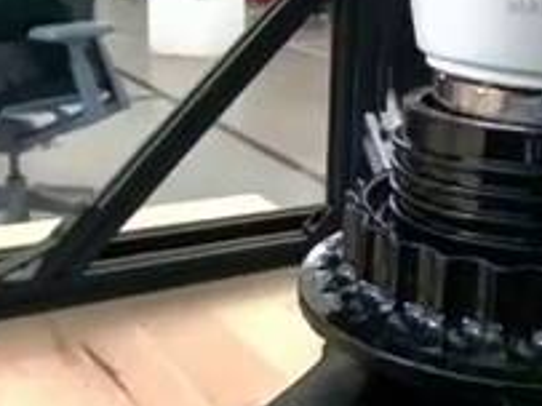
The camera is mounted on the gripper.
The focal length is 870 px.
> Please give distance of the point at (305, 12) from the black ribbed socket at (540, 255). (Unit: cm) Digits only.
53
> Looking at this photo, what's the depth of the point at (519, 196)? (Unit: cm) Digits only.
8
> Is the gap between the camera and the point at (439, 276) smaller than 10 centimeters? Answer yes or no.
yes
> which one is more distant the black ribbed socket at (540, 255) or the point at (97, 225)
point at (97, 225)
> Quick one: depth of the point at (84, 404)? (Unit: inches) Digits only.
19
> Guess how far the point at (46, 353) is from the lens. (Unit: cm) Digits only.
53
